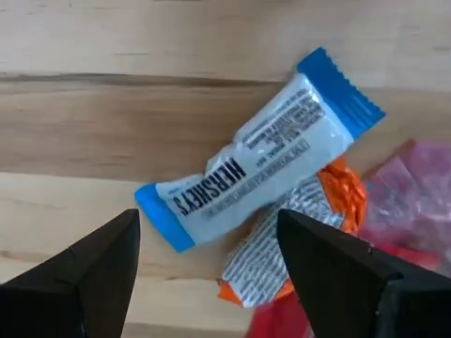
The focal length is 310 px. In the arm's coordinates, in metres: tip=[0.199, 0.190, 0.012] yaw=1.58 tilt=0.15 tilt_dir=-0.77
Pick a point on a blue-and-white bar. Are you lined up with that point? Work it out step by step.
Blue-and-white bar: at (259, 150)
Going straight down, the gripper lands at: (215, 211)
Offset right in the picture ≈ 0.013 m
Offset up in the picture ≈ 0.024 m
Picture right, in the arm's axes = (cos(yaw), sin(yaw)) = (cos(1.58), sin(1.58)) = (-0.009, 1.000)
Picture up, in the arm's axes = (-sin(yaw), cos(yaw)) = (-1.000, -0.009)
Move = offset right × picture right + offset up × picture up = 0.013 × (-0.009, 1.000) + 0.024 × (-1.000, -0.009) = (-0.024, 0.013) m
New position = tip + move = (0.199, 0.190) + (-0.024, 0.013) = (0.175, 0.203) m
Length of the move = √((-0.024)² + 0.013²) = 0.027 m
Lined up (within 0.02 m)? 0.027 ≥ 0.02, so no
